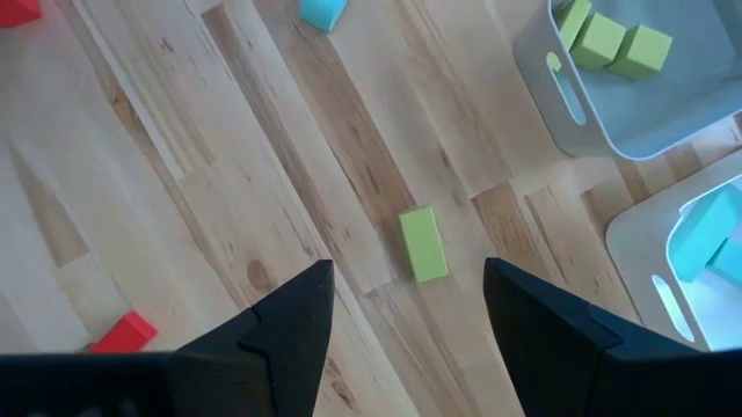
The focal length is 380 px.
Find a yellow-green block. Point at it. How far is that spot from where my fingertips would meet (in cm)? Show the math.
Where the fingertips would meet: pixel (414, 273), depth ~ 10.9 cm
Yellow-green block: pixel (423, 244), depth ~ 32.3 cm
Ahead = object depth - fingertip depth = 32.3 - 10.9 = 21.4 cm
Right of the fingertips ~ 2.9 cm
Down from the fingertips ~ 1.2 cm
Distance = sqrt(ahead**2 + right**2 + down**2) = sqrt(21.4**2 + 2.9**2 + 1.2**2) = 21.6 cm
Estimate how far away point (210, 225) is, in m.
0.327
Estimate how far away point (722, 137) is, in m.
0.346
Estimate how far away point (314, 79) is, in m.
0.326
